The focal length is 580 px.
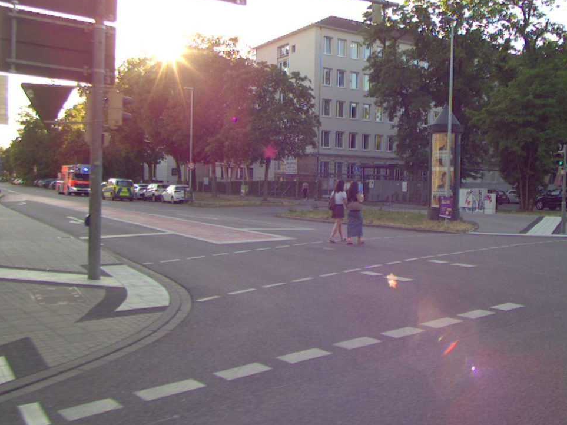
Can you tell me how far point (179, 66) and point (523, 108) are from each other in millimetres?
32181

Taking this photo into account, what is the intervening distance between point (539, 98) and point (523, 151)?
136 inches

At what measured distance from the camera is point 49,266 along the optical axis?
10763 mm

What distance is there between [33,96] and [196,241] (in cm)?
743

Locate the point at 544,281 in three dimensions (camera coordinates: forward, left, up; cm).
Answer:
(925, -418, -105)

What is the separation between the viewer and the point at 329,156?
203ft

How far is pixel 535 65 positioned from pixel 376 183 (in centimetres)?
1745

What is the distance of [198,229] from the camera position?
64.0 feet

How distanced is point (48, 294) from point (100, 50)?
12.8ft

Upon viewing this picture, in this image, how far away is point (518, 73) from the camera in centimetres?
4043

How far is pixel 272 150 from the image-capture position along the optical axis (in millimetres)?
41415

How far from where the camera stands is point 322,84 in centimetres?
6083

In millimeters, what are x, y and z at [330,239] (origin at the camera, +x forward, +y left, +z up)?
(16388, -1318, -712)

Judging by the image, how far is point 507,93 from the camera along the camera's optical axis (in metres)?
36.6

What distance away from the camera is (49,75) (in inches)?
378

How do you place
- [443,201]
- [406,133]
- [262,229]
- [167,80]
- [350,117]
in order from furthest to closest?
[350,117] → [167,80] → [406,133] → [443,201] → [262,229]

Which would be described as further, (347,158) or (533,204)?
(347,158)

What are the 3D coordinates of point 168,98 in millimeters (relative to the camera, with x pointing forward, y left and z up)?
(53818, 10509, 10188)

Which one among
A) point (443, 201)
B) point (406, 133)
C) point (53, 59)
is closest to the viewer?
point (53, 59)

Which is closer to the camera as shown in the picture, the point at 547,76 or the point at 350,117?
the point at 547,76

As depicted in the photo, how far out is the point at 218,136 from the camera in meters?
43.8

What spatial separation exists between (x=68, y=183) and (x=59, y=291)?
58.4 meters

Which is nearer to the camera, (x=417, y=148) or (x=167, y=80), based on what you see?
(x=417, y=148)
